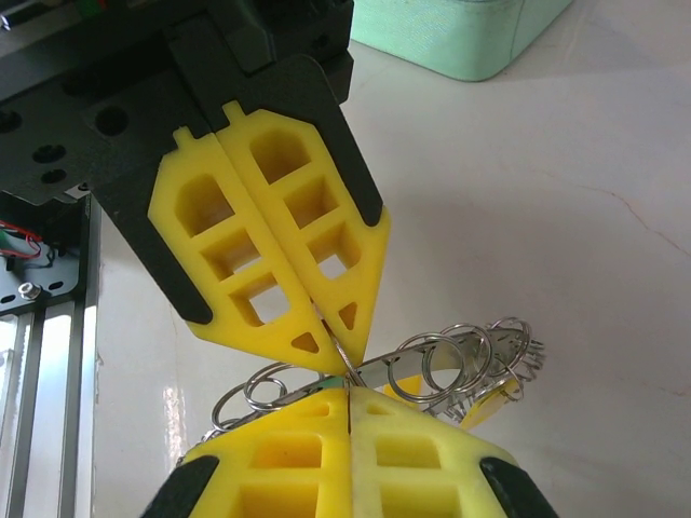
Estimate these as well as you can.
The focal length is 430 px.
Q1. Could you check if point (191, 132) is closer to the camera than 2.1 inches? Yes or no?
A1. no

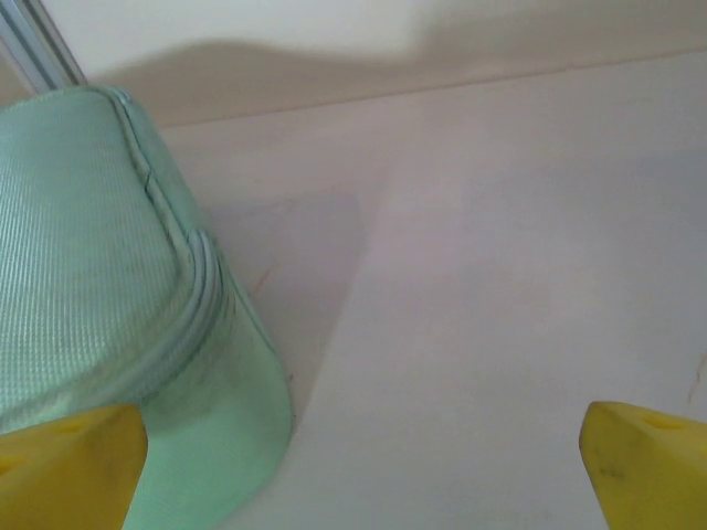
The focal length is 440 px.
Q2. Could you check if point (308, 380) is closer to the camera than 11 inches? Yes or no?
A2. yes

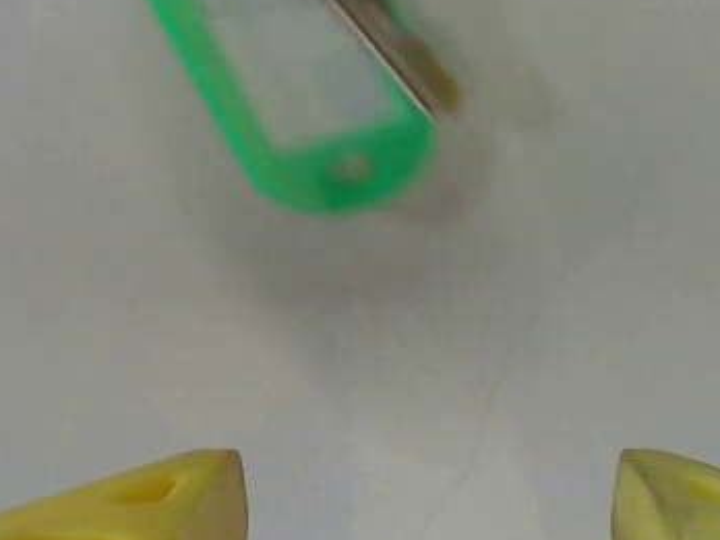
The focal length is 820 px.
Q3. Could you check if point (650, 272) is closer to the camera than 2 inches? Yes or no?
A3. no

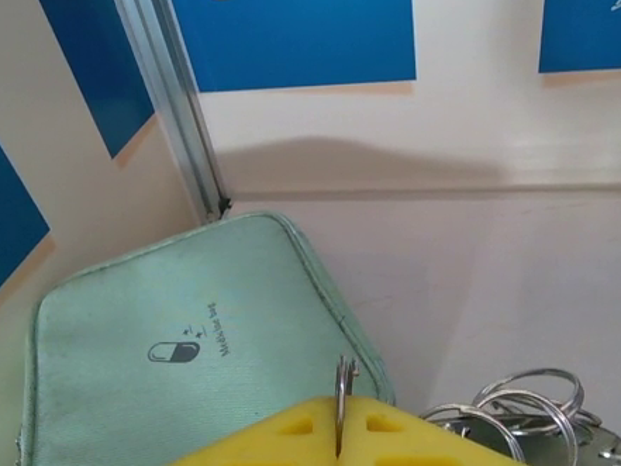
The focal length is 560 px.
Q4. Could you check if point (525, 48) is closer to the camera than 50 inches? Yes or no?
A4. yes

